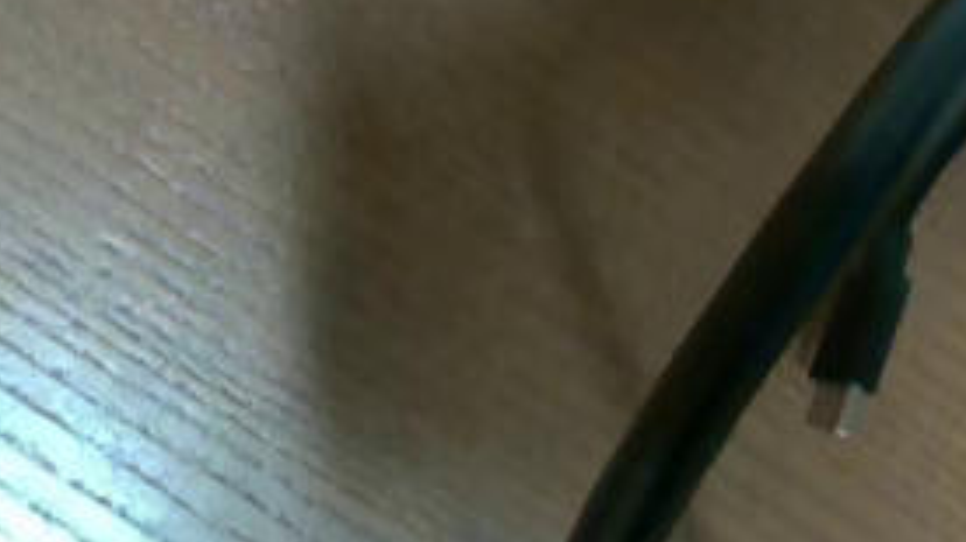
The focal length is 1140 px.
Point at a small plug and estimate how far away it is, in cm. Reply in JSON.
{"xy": [873, 295], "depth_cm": 17.5}
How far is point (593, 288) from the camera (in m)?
0.17
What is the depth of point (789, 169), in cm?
17.3
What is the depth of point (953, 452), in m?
0.18
